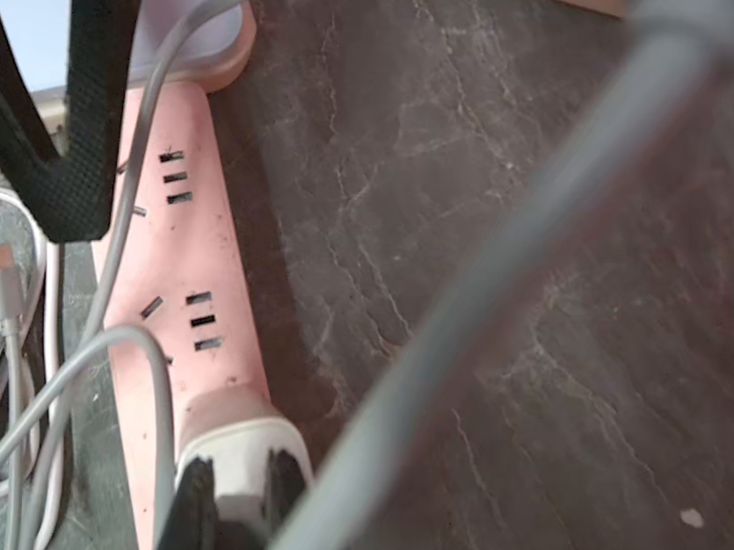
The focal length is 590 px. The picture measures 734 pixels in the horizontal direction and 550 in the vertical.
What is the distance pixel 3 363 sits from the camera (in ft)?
0.59

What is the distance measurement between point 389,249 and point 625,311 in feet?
0.29

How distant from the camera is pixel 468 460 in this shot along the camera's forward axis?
227 millimetres

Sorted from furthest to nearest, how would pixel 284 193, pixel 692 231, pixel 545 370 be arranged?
pixel 692 231, pixel 545 370, pixel 284 193

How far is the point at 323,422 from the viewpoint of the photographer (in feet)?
0.70

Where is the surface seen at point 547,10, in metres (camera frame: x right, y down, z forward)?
(0.070, -0.101, 0.249)

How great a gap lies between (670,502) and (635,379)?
0.04 m

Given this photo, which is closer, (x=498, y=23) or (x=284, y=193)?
(x=284, y=193)

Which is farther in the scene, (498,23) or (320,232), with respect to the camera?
(498,23)

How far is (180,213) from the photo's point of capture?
175 millimetres

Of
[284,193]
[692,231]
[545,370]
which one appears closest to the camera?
[284,193]

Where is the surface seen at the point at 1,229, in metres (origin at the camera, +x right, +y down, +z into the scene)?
(-0.127, -0.013, 0.183)

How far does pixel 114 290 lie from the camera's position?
6.63 inches

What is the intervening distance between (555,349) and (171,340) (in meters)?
0.14

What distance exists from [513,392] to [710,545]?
0.08m

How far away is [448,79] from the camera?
235mm

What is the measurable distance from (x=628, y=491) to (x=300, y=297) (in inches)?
4.94

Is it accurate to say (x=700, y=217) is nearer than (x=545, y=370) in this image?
No

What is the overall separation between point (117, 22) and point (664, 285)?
22.3 centimetres

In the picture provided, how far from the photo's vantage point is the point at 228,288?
178mm

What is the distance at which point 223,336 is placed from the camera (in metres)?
0.18

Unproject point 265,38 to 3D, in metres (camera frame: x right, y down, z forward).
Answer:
(-0.039, -0.085, 0.215)

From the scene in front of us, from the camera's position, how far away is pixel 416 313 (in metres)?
0.23
